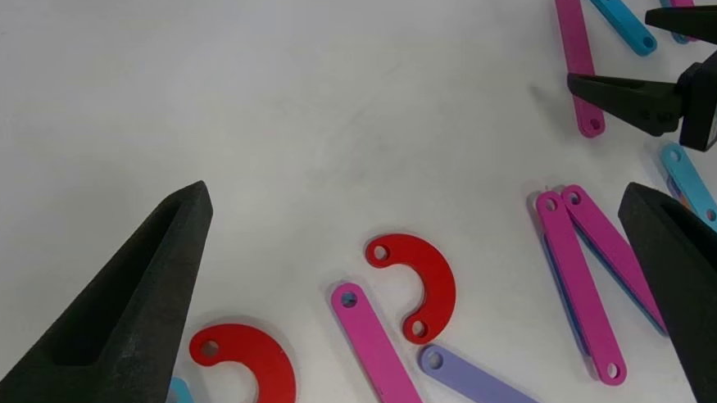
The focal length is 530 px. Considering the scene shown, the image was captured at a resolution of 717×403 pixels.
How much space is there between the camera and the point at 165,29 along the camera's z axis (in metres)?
0.339

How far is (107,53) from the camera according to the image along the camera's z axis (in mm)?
327

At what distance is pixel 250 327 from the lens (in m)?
0.287

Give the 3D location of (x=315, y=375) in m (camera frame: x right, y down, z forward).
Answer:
(-0.024, 0.098, 0.294)

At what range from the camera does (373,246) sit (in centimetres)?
31.9

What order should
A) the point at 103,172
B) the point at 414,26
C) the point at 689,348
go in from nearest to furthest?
1. the point at 689,348
2. the point at 103,172
3. the point at 414,26

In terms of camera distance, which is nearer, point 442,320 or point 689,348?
point 689,348

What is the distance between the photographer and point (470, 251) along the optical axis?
336 millimetres

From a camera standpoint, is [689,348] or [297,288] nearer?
[689,348]

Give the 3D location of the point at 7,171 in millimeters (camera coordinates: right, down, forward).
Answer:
(-192, -16, 295)

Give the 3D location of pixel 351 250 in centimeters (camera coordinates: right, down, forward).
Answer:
(-0.4, 3.0, 32.0)

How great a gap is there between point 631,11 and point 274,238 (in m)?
0.345

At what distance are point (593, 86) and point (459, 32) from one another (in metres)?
0.103

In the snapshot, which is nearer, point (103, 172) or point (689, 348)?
point (689, 348)

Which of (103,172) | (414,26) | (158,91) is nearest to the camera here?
(103,172)

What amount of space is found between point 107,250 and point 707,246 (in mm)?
283

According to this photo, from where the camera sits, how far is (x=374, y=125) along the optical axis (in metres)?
0.348

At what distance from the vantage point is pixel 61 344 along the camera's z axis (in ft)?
0.261

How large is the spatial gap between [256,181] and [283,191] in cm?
1.8

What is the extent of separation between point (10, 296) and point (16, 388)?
247 mm

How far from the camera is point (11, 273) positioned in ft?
0.919

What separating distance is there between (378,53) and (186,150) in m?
0.144

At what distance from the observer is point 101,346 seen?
81 millimetres
